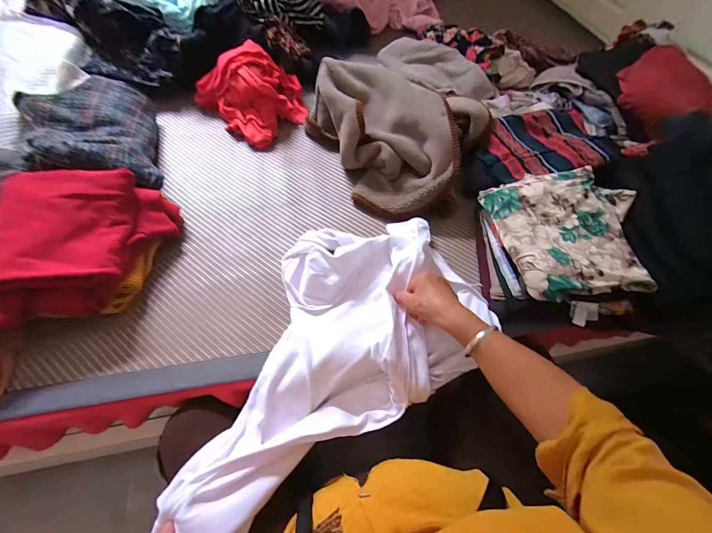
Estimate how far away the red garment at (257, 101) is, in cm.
78.9
